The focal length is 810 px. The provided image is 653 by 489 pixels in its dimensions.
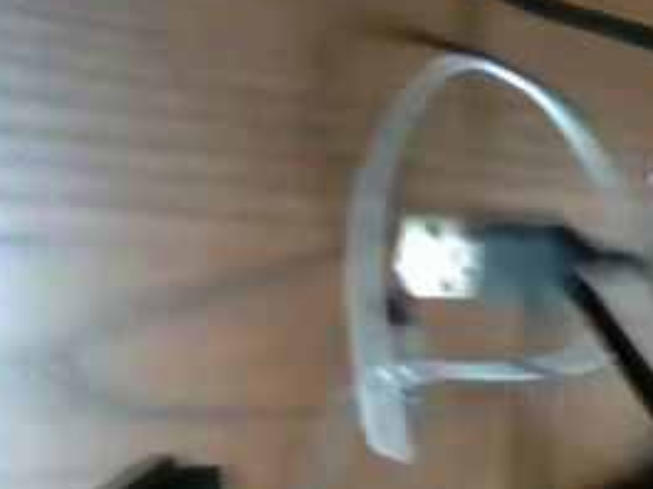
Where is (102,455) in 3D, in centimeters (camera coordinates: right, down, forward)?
(-6.2, 6.0, 24.9)

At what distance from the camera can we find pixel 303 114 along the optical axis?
8.21 inches

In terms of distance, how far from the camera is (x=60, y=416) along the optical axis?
232 mm

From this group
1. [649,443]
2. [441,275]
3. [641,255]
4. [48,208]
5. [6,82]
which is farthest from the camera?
[649,443]

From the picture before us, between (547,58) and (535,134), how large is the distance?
0.090ft

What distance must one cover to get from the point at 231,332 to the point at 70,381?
4.3 cm

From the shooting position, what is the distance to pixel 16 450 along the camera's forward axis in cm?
23.2

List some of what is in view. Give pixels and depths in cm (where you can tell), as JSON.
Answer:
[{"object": "white cable", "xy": [374, 243]}, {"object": "silver plug", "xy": [434, 258], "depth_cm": 26.5}]

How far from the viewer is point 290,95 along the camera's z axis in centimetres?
20.4

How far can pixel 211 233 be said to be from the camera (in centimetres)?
21.8

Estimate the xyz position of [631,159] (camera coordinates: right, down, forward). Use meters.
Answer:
(0.113, -0.032, 0.284)

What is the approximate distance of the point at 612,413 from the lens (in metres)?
0.407

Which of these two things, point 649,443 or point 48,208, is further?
point 649,443

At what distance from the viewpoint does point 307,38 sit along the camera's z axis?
19.6cm

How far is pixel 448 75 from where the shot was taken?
222 millimetres

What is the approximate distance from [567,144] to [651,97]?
0.038m

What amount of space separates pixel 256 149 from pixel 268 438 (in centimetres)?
11.4
